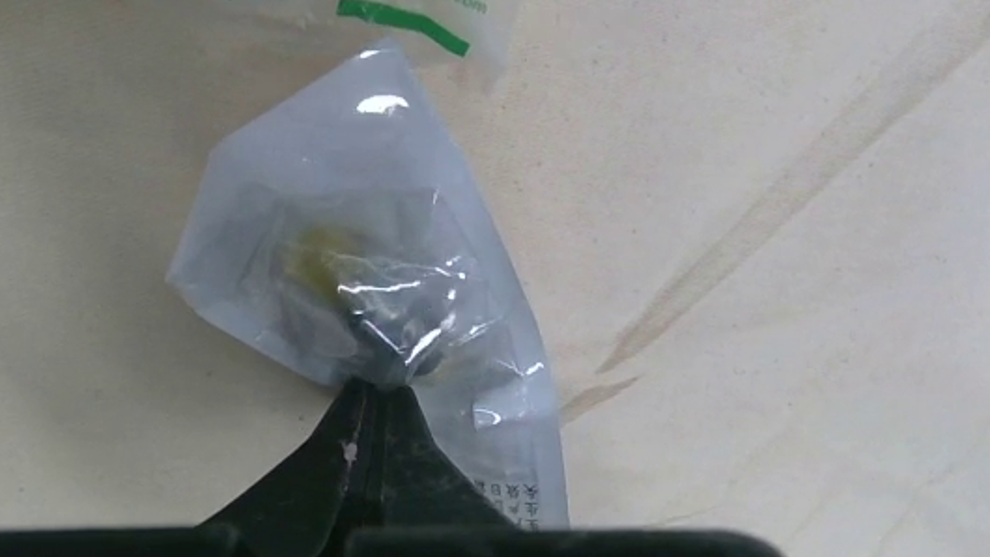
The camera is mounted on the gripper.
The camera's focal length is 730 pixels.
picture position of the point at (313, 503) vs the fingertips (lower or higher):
lower
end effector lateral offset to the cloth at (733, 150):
right: 2.8 inches
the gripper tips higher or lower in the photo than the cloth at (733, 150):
lower
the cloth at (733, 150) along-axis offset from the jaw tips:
1.4 inches
